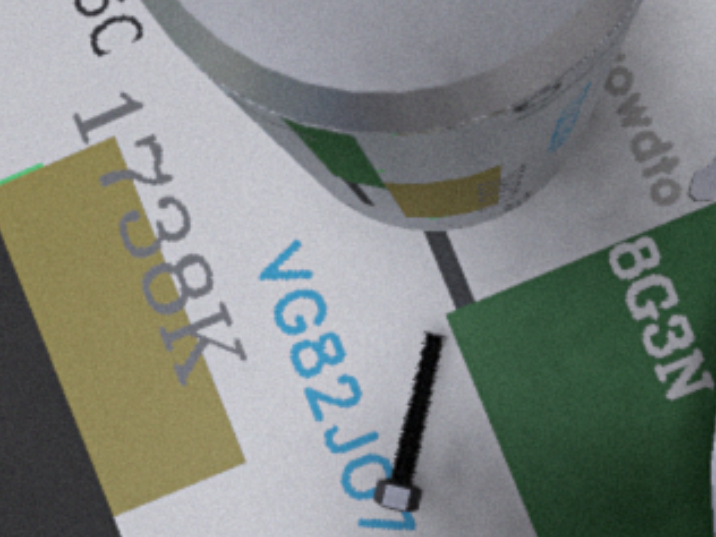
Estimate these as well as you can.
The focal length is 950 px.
more distant: the can near [402, 30] or the bolt near [411, 433]: The bolt.
the point at [553, 508] distance from lens: 21.5 cm.
the point at [148, 245] observed depth: 23.3 cm.
the point at [125, 55] camera depth: 23.7 cm.
range offset the point at [112, 331] behind the point at [180, 16]: 11.2 cm.
